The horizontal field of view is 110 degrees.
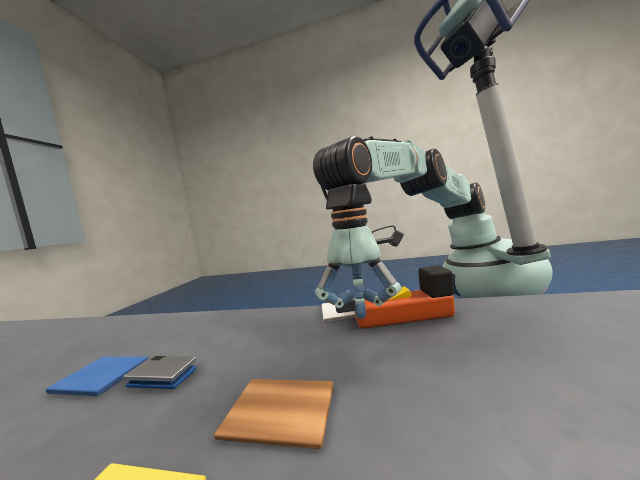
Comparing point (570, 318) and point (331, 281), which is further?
point (570, 318)

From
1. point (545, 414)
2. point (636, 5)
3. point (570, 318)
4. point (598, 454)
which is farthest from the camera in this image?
point (636, 5)

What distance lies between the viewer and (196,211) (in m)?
5.443

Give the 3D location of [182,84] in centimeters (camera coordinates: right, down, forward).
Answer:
(-310.6, -351.3, 508.0)

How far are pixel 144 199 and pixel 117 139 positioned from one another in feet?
3.605

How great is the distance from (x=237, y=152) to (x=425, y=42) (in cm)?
418.4

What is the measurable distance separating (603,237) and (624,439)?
233.24 inches

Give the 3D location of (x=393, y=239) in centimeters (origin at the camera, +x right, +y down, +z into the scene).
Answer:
(13.1, -0.1, 40.2)

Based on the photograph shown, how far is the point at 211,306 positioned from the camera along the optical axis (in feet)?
10.891

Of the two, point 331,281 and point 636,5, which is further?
point 636,5

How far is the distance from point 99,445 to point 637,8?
7.103 metres

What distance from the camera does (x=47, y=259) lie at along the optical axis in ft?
9.877

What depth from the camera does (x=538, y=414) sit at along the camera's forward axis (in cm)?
24.1

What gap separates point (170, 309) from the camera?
135.51 inches

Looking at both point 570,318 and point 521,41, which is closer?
point 570,318

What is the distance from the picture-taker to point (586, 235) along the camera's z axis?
12.930 feet

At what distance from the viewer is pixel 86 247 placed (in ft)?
11.279

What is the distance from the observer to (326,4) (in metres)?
4.017

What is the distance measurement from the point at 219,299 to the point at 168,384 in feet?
11.769

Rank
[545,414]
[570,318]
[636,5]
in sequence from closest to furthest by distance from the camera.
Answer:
[545,414] → [570,318] → [636,5]

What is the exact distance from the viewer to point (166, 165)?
5.014m

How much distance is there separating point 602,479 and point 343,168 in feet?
1.266

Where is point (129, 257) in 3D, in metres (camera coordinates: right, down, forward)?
(-3.414, 0.314, 4.031)
